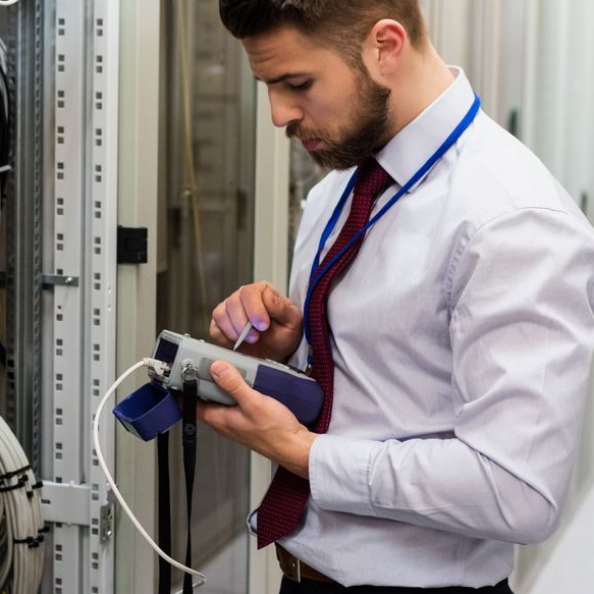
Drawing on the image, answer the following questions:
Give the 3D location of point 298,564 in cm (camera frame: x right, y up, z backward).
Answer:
(0, -30, -176)

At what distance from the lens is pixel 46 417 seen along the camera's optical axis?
2.16 meters

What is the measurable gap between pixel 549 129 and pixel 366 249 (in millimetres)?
3321

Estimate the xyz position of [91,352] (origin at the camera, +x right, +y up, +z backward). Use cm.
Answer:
(-28, -7, -212)

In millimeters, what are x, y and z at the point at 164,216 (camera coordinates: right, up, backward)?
(-191, 116, -2264)

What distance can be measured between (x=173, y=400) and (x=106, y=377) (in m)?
0.43

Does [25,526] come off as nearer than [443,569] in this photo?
No

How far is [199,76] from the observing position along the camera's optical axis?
2.36 m

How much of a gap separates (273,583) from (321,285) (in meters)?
0.98

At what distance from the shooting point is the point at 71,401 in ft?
7.03

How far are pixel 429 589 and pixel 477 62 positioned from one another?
2421 millimetres

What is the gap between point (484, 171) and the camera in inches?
63.5

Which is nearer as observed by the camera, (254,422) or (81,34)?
(254,422)

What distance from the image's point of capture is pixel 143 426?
1687 mm

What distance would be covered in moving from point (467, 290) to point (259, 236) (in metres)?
1.00

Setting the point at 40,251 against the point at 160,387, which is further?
the point at 40,251

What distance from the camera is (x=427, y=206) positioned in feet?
5.39

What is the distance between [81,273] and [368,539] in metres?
0.65

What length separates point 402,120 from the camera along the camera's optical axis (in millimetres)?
1675

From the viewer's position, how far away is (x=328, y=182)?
6.35 feet

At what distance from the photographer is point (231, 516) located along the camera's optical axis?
248 centimetres
